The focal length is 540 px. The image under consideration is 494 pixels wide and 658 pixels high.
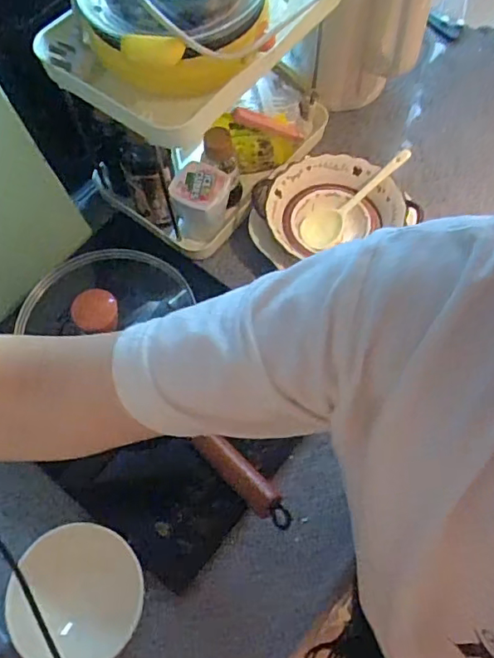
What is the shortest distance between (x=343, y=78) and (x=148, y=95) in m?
0.327

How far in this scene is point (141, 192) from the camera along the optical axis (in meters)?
0.639

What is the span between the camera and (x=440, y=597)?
28.5 centimetres

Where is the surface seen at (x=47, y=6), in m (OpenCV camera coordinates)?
(-0.197, -0.319, 0.531)

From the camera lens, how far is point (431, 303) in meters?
0.225

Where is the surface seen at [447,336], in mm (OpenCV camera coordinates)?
(85, 3, 226)

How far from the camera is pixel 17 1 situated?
0.521m

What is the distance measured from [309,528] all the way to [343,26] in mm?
585

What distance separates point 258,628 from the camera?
518 millimetres

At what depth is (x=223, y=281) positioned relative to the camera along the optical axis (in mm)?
679

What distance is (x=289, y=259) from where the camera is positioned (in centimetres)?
61.8

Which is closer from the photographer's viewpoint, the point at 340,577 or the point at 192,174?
the point at 340,577

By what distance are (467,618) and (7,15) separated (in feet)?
2.073

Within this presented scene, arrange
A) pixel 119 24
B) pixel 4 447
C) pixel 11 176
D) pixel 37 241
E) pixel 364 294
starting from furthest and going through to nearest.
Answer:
pixel 37 241, pixel 11 176, pixel 119 24, pixel 4 447, pixel 364 294

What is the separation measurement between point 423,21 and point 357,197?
0.228m

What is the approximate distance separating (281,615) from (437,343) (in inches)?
15.88

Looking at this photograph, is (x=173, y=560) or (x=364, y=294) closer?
(x=364, y=294)

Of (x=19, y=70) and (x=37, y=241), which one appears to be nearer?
(x=19, y=70)

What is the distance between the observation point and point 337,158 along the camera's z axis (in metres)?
0.664

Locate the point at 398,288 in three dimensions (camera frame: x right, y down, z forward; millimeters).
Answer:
(65, -18, 232)

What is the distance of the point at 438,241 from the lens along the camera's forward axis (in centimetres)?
23.4

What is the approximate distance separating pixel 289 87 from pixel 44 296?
43.1cm

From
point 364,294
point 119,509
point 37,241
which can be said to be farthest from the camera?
point 37,241
